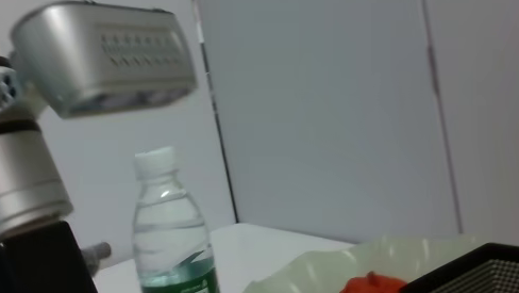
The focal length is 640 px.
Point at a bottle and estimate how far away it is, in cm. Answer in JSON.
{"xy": [171, 242], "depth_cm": 47.9}
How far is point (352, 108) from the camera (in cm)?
71.0
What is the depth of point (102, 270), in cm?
87.0
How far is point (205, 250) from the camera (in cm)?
49.0
